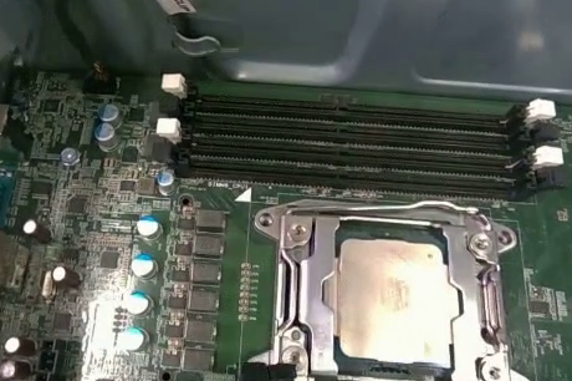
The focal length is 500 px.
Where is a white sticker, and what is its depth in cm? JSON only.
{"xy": [173, 3], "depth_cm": 17.7}
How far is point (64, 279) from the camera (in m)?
0.175
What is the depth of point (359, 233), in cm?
18.8
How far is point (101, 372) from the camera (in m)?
0.175
